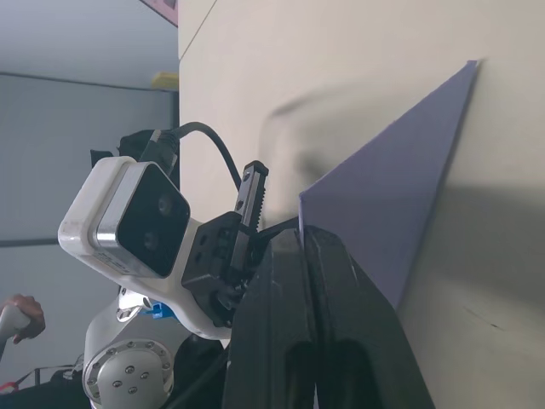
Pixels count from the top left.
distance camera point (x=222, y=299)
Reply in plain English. Relative to the camera, point (x=222, y=299) sits at a depth of 162 mm.
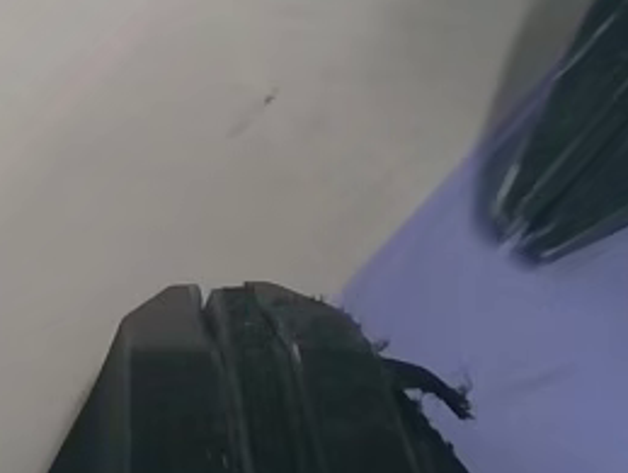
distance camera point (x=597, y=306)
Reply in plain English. Relative to the camera, point (x=597, y=306) sits at a depth of 109 mm.
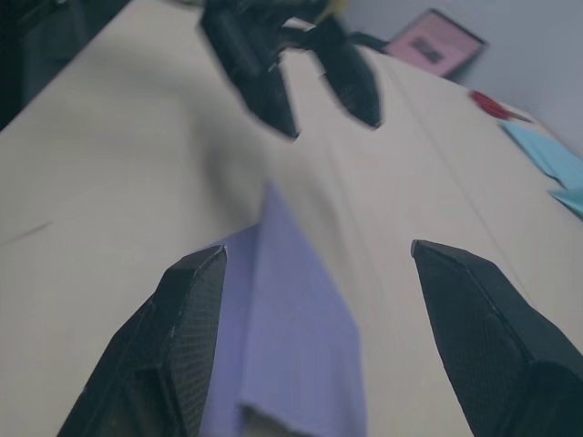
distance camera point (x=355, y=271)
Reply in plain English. Relative to the camera, point (x=355, y=271) sits at a depth of 250 mm.
